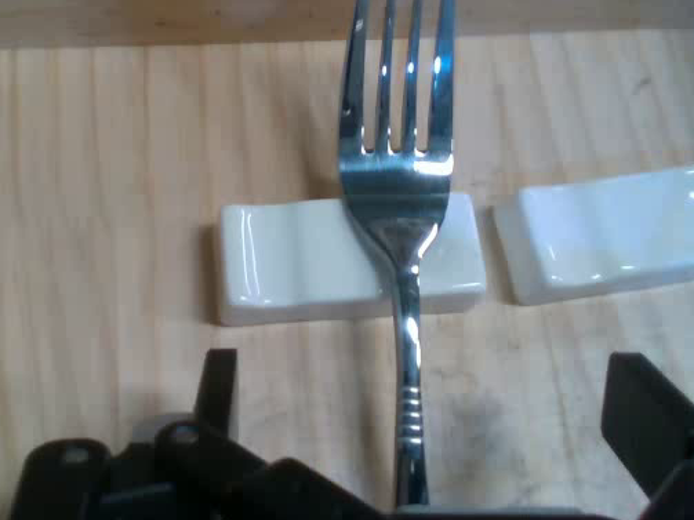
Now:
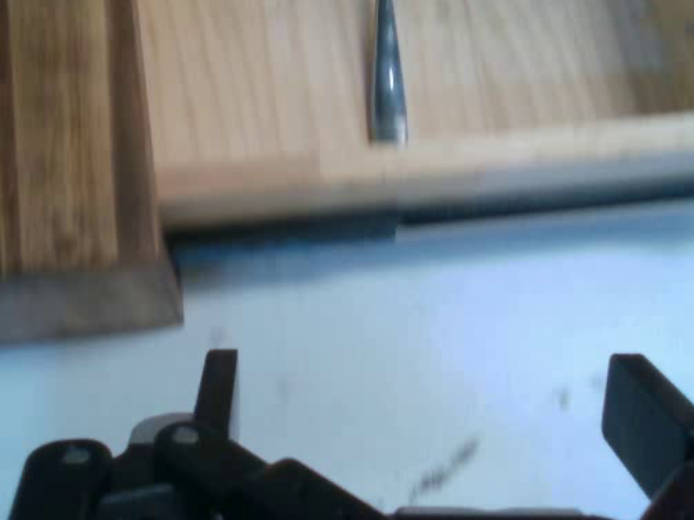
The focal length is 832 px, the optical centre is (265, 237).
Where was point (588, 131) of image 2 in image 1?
out of view
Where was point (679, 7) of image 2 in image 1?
out of view
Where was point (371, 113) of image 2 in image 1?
out of view
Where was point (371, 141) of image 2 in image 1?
out of view
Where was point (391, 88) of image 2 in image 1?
out of view
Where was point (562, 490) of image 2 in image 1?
out of view
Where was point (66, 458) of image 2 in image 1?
on the gripper
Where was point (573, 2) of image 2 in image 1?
out of view
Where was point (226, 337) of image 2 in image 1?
out of view
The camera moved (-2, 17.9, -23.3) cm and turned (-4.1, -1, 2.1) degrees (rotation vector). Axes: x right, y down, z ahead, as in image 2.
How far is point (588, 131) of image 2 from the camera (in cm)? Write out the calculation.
Match in image 1: out of view, so can't triangulate
Depth ~ 34.1 cm
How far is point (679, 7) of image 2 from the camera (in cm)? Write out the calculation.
Match in image 1: out of view, so can't triangulate
Depth ~ 44.4 cm
